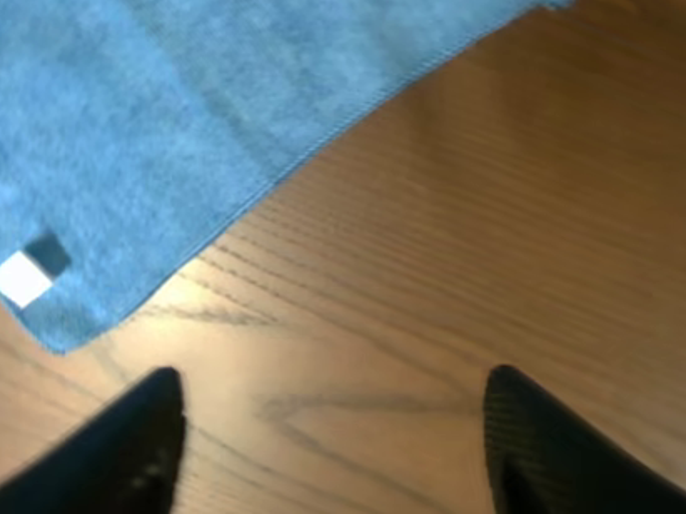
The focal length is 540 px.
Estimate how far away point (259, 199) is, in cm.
23.6
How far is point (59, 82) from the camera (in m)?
0.23
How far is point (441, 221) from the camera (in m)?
0.23
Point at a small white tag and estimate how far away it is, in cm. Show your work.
Position in the image: (22, 281)
Opposite edges: (3, 264), (37, 298)
Span in pixels = √((37 - 3)² + (298 - 264)²) = 48 px
Physical span ≈ 2.2 cm
Distance = focal length · physical span / span in pixels = 540 · 2.2 / 48 = 24.8 cm
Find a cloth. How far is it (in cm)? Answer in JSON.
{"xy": [85, 70], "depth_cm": 22.8}
